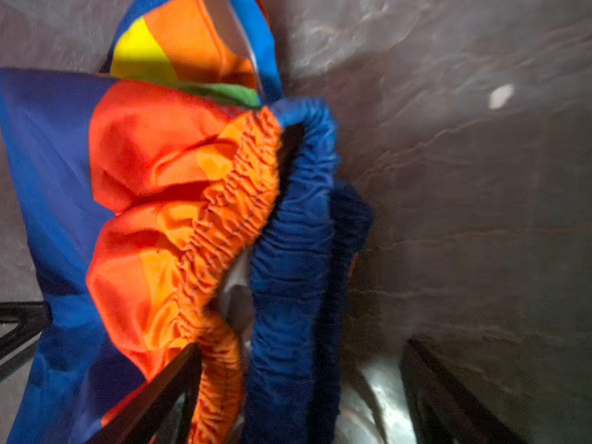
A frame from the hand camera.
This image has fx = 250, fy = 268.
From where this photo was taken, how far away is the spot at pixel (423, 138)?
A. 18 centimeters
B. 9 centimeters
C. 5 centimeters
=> B
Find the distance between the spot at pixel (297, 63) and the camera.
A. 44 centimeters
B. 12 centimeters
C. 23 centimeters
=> B
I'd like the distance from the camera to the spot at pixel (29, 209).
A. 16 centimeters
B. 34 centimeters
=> A
